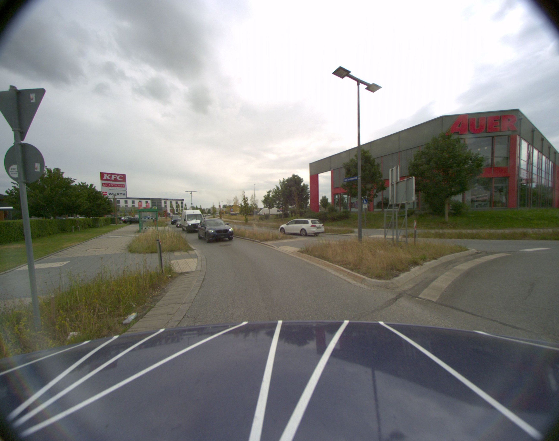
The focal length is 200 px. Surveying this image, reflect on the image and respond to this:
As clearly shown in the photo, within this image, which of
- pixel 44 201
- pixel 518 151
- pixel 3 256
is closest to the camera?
pixel 3 256

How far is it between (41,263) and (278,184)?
110ft

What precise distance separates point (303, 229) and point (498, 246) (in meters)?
11.0

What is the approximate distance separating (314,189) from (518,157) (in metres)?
27.1

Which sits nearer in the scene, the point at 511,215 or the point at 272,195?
the point at 511,215

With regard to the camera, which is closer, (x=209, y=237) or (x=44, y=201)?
(x=209, y=237)

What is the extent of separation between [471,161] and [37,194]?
1503 inches

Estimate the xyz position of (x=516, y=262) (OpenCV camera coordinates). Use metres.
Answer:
(7.89, 1.32, 6.56)

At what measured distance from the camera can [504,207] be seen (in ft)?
72.4

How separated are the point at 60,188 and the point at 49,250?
13.7m

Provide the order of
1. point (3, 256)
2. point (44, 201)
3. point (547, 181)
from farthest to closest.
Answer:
point (547, 181) > point (44, 201) > point (3, 256)

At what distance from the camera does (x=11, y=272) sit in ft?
21.9

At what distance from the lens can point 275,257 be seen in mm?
8856

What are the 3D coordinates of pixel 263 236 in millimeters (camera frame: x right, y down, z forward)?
(-1182, 948, 13191)

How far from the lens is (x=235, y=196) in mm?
61626

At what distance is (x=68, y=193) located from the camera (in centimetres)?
1899

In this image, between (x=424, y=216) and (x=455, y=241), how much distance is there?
11100 mm

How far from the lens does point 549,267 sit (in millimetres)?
5837

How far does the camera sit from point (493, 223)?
16.8m

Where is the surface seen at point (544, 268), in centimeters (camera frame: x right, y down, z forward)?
(762, 133, 567)

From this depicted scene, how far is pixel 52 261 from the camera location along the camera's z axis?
8.46m

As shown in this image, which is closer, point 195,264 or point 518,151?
point 195,264

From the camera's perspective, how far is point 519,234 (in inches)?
475
